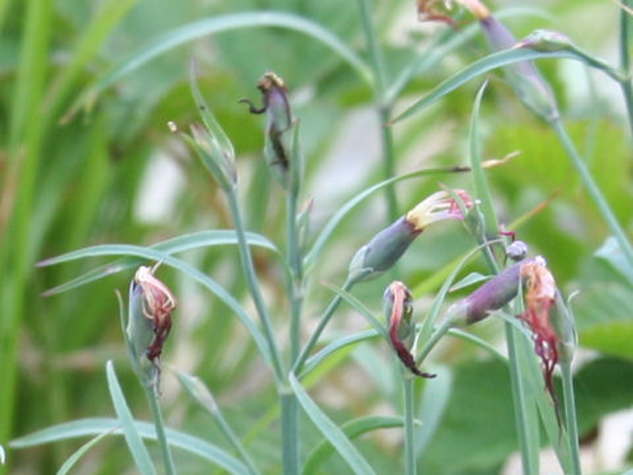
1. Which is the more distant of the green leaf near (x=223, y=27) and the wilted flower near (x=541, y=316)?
The green leaf
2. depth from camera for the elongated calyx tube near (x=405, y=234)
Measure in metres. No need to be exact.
Around 0.35 meters
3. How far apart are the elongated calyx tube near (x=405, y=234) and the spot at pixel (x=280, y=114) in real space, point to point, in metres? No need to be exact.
Around 0.03 meters
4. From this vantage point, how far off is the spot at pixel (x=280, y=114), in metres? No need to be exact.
Around 0.35 meters
